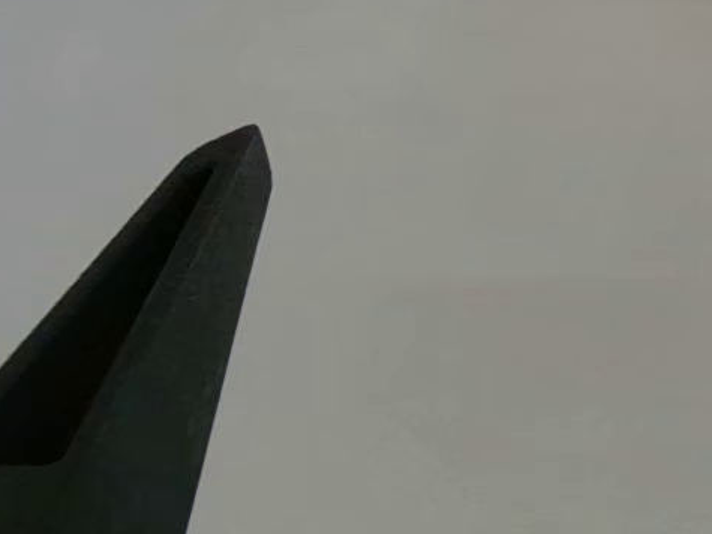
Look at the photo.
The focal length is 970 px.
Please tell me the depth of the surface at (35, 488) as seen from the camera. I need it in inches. The depth is 3.0in.
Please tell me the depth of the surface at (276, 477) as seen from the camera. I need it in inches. The depth is 8.2in.
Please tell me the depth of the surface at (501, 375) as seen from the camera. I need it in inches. The depth is 8.6in.
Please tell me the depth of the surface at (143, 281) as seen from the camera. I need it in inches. The depth is 4.0in.
